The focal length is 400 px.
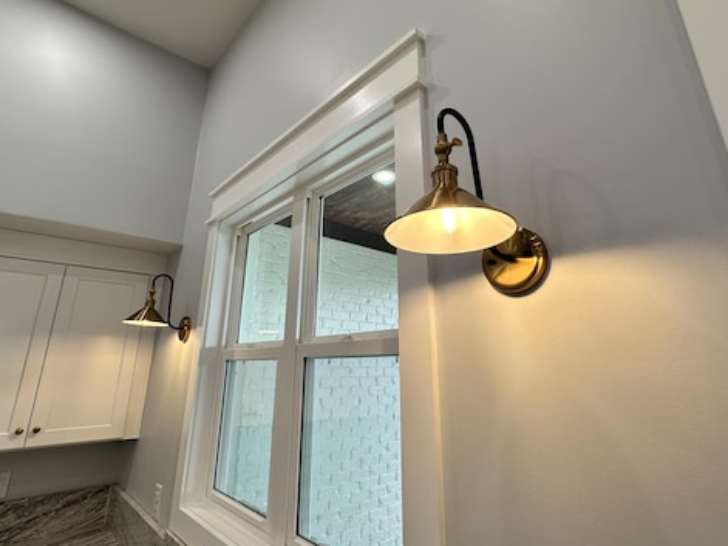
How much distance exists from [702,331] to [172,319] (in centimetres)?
216

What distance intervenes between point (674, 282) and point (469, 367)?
1.14 feet

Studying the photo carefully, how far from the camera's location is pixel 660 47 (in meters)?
0.58

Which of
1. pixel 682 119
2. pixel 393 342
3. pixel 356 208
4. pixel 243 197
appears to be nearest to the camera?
pixel 682 119

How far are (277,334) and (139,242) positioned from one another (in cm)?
116

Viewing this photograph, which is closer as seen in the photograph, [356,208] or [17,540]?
[356,208]

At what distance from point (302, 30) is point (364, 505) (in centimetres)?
166

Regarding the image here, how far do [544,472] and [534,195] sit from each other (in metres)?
0.44

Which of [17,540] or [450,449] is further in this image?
[17,540]

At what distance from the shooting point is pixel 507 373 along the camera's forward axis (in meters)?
0.69

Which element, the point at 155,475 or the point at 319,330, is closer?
the point at 319,330

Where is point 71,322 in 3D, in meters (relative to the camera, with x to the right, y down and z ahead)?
(-1.50, 0.24, 2.08)

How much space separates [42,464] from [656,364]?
271 cm

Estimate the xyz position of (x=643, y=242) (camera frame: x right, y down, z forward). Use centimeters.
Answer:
(40, -5, 57)

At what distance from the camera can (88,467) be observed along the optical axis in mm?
2255

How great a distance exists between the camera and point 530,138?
723 mm

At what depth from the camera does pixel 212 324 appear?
1778 millimetres

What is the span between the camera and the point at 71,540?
6.95 feet

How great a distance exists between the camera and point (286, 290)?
4.90 feet

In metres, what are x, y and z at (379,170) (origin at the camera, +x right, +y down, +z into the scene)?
(0.05, -0.33, 1.26)

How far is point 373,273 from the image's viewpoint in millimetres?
1210

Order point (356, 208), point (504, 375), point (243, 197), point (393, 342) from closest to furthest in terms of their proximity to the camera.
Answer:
1. point (504, 375)
2. point (393, 342)
3. point (356, 208)
4. point (243, 197)

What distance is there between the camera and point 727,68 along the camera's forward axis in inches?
19.7
